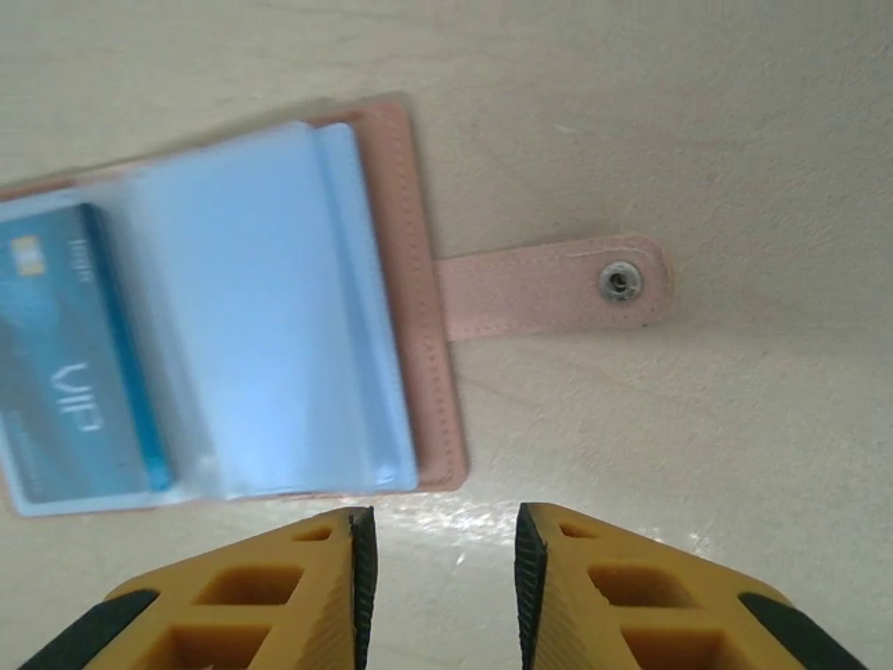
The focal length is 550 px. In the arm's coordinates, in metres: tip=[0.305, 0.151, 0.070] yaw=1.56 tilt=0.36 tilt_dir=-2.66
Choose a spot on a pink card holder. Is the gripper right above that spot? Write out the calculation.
Pink card holder: pixel (419, 349)
Where the gripper would land: (486, 424)
Error right in the picture ≈ -0.018 m
Error up in the picture ≈ 0.021 m
Picture right, in the arm's axes = (cos(yaw), sin(yaw)) = (cos(1.56), sin(1.56)) = (0.011, 1.000)
Picture up, in the arm's axes = (-sin(yaw), cos(yaw)) = (-1.000, 0.011)
Move = error right · picture right + error up · picture up = -0.018 · (0.011, 1.000) + 0.021 · (-1.000, 0.011) = (-0.021, -0.018) m
Target = tip + move = (0.305, 0.151) + (-0.021, -0.018) = (0.284, 0.133) m
Distance to move = √((-0.021)² + (-0.018)²) = 0.028 m
Lined up (within 0.02 m)? 0.028 ≥ 0.02, so no
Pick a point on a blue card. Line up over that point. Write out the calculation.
Blue card: pixel (70, 363)
Where the gripper would land: (486, 424)
Error right in the picture ≈ -0.124 m
Error up in the picture ≈ 0.015 m
Picture right, in the arm's axes = (cos(yaw), sin(yaw)) = (cos(1.56), sin(1.56)) = (0.011, 1.000)
Picture up, in the arm's axes = (-sin(yaw), cos(yaw)) = (-1.000, 0.011)
Move = error right · picture right + error up · picture up = -0.124 · (0.011, 1.000) + 0.015 · (-1.000, 0.011) = (-0.016, -0.124) m
Target = tip + move = (0.305, 0.151) + (-0.016, -0.124) = (0.289, 0.027) m
Distance to move = √((-0.016)² + (-0.124)²) = 0.125 m
Lined up before moving (within 0.02 m)? 0.125 ≥ 0.02, so no
